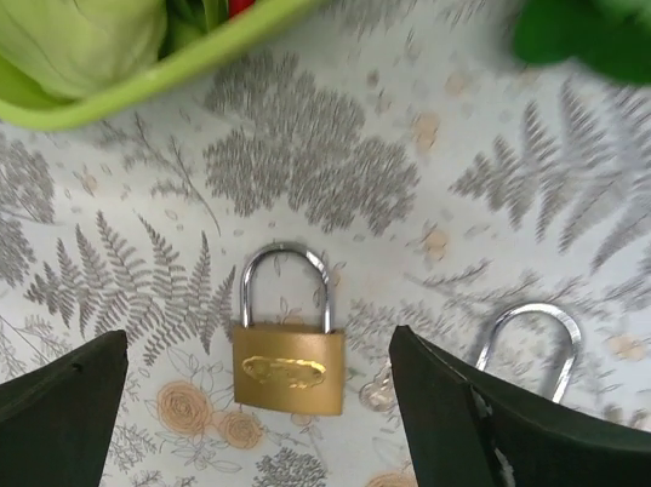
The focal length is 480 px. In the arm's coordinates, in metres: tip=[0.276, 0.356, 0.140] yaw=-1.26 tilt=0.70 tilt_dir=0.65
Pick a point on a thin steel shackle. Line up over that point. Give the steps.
Thin steel shackle: pixel (296, 248)
Going straight down, the gripper lands at: (323, 266)
Offset right in the image ≈ -0.016 m
Offset up in the image ≈ 0.009 m
Image right, in the arm's axes = (cos(yaw), sin(yaw)) = (cos(-1.26), sin(-1.26)) = (0.306, -0.952)
Image up, in the arm's axes = (-sin(yaw), cos(yaw)) = (0.952, 0.306)
Move = offset right × image right + offset up × image up = -0.016 × (0.306, -0.952) + 0.009 × (0.952, 0.306) = (0.004, 0.018) m
Goal = tip + move = (0.276, 0.356) + (0.004, 0.018) = (0.280, 0.374) m
Distance to move = √(0.004² + 0.018²) = 0.018 m
Lined up to begin with (within 0.02 m)? 0.018 < 0.02, so yes
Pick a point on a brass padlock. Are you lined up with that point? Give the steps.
Brass padlock: pixel (289, 366)
Going straight down, the gripper lands at: (323, 266)
Offset right in the image ≈ -0.016 m
Offset up in the image ≈ -0.057 m
Image right, in the arm's axes = (cos(yaw), sin(yaw)) = (cos(-1.26), sin(-1.26)) = (0.306, -0.952)
Image up, in the arm's axes = (-sin(yaw), cos(yaw)) = (0.952, 0.306)
Move = offset right × image right + offset up × image up = -0.016 × (0.306, -0.952) + (-0.057) × (0.952, 0.306) = (-0.059, -0.002) m
Goal = tip + move = (0.276, 0.356) + (-0.059, -0.002) = (0.217, 0.354) m
Distance to move = √((-0.059)² + (-0.002)²) = 0.059 m
Lined up (within 0.02 m)? 0.059 ≥ 0.02, so no
